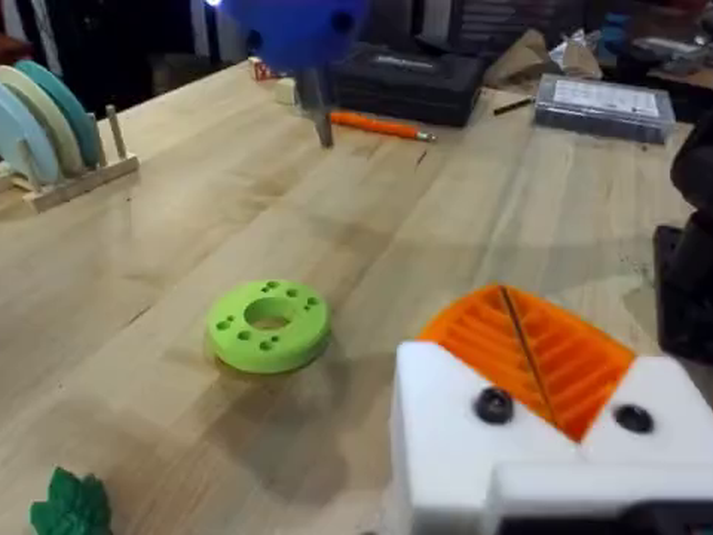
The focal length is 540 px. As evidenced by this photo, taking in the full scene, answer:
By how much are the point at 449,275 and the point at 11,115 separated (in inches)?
16.46

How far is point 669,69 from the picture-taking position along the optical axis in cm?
133.9

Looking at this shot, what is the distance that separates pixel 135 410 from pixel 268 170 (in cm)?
35.9

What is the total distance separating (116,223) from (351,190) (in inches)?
9.53

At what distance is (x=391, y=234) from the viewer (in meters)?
0.536

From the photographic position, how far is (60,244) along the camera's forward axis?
50.0 cm

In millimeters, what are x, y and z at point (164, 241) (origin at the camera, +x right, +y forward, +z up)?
(-179, 511, 24)

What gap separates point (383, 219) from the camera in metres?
0.560

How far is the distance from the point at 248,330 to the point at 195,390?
53 millimetres

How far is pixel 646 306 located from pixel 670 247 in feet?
0.282

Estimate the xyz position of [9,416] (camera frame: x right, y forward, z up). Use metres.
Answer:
(-0.215, 0.343, -0.093)

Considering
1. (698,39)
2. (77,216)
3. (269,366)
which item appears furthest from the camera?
(698,39)

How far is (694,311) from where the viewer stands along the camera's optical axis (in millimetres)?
430

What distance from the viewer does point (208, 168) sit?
0.638m

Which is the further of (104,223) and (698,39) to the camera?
(698,39)

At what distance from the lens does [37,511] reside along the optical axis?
0.905 feet

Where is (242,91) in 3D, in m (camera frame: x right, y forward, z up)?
(-0.181, 0.873, 0.281)

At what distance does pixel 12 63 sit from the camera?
1.431m

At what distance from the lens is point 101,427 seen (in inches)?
13.32

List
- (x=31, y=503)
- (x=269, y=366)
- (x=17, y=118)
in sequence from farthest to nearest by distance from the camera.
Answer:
(x=17, y=118) → (x=269, y=366) → (x=31, y=503)

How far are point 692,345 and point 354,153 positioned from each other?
0.439 m

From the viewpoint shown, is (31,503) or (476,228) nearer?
(31,503)
